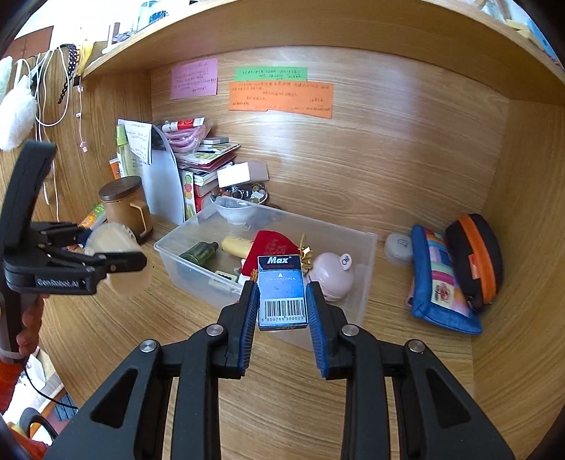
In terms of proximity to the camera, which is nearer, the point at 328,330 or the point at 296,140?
the point at 328,330

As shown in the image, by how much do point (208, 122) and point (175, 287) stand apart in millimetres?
311

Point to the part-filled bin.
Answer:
(367,247)

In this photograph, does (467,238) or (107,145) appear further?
(107,145)

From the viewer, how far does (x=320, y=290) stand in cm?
10.8

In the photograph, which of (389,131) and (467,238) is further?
(389,131)

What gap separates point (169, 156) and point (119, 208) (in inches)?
4.91

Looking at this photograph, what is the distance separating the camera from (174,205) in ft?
1.321

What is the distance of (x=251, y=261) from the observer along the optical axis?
0.878ft

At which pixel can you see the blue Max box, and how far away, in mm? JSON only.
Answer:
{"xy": [282, 292], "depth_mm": 120}

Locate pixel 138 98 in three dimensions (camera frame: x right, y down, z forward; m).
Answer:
(-0.362, -0.333, 0.393)

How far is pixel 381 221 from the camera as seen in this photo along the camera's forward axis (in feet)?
1.265

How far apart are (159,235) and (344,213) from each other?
1.184 ft

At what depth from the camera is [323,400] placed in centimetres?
17.1

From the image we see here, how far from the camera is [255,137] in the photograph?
1.323 ft

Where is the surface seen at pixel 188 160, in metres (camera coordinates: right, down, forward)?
(-0.165, -0.123, 0.351)

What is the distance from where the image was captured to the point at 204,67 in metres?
0.351

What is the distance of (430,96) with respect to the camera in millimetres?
240

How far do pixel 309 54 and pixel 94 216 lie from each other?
53.4 centimetres
